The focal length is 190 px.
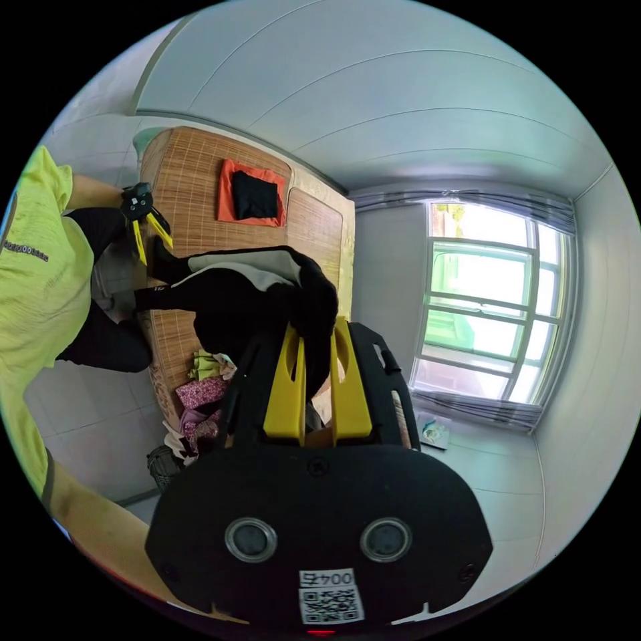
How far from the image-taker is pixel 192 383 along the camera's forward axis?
766mm

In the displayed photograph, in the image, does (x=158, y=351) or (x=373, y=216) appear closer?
(x=158, y=351)

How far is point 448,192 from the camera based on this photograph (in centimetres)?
159.6

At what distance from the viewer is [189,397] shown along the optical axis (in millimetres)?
741

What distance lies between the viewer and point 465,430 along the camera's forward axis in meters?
1.728

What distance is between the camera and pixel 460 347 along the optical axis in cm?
200.5

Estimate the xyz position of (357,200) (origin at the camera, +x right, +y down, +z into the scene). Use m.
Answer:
(0.515, -1.682, 2.294)

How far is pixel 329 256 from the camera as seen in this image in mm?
1540

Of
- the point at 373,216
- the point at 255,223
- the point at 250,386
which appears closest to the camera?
the point at 250,386

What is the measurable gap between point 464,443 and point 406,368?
4.232ft

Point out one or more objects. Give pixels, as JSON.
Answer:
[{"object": "pants", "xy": [234, 301]}]

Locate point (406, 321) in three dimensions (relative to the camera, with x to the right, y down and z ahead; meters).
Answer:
(1.144, 0.004, 2.321)

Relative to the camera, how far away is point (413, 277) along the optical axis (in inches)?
86.03

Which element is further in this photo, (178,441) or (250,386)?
(178,441)

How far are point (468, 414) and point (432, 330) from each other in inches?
51.65

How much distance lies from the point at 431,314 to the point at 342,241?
1.495 meters

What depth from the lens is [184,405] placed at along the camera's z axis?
715 mm

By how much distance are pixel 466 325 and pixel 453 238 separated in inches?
43.36
